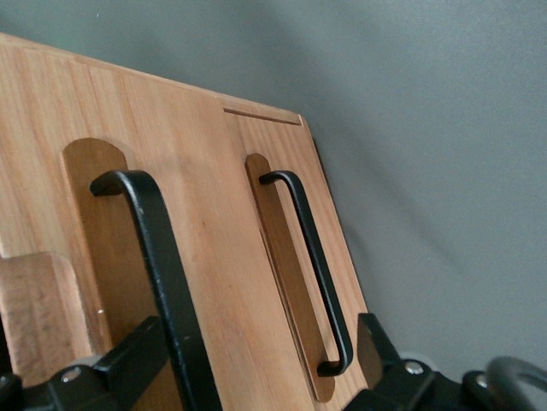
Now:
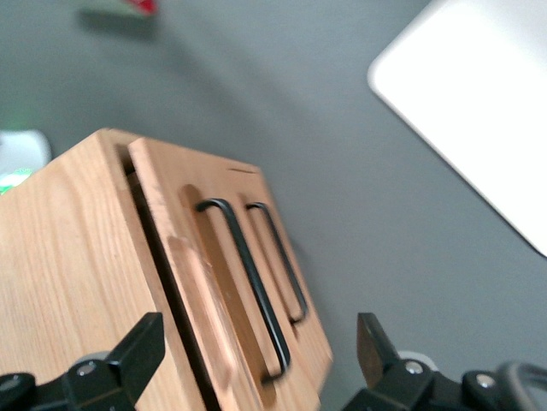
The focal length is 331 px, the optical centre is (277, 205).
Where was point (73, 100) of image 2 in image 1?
[101, 36]
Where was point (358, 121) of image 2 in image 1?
[477, 29]
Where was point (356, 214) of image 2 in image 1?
[456, 193]
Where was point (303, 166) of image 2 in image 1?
[373, 112]
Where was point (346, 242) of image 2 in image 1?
[434, 237]
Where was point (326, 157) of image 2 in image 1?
[413, 96]
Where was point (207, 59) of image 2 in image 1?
out of view
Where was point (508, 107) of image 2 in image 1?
out of view
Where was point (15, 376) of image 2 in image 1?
on the gripper
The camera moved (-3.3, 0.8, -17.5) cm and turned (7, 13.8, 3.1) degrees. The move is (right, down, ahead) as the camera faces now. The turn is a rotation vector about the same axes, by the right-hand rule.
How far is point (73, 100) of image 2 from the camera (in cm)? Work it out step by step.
Same point in image 1: (101, 36)
Lens distortion: small
With the camera's turn undone = (101, 36) rotated by (-7, -13.8, -3.1) degrees = (-14, 72)
Disparity in x = -14 − 73 = -87 px
Pixels from centre = -14 − 277 = -291 px
Depth = (focal length × move right − pixels from centre × move ahead) ÷ disparity = (331 × (-3.3) − (-291) × (-17.5)) ÷ (-87) = (-1092.3 − 5092.5) ÷ (-87) = -6184.8 ÷ (-87) = 71.1 cm
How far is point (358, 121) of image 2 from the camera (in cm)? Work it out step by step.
Same point in image 1: (477, 29)
Lens distortion: small
With the camera's turn undone = (477, 29) rotated by (-7, -13.8, -3.1) degrees = (366, 85)
Disparity in y = 85 − 121 = -36 px
Pixels from centre = 85 − 205 = -120 px
Depth = (focal length × move down − pixels from centre × move ahead) ÷ disparity = (331 × 0.8 − (-120) × (-17.5)) ÷ (-36) = (264.8 − 2100) ÷ (-36) = -1835.2 ÷ (-36) = 51.0 cm
